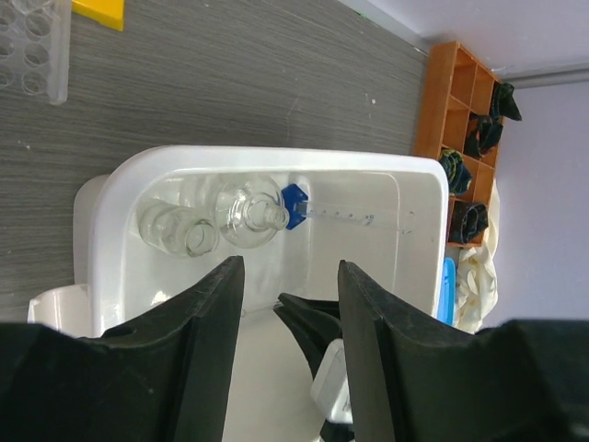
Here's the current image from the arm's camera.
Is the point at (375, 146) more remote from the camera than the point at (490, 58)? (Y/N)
N
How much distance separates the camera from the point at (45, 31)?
0.248 meters
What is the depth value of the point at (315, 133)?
0.475 meters
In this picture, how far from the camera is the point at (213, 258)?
0.400 meters
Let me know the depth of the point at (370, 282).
0.113 meters
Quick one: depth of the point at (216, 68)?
0.369 meters
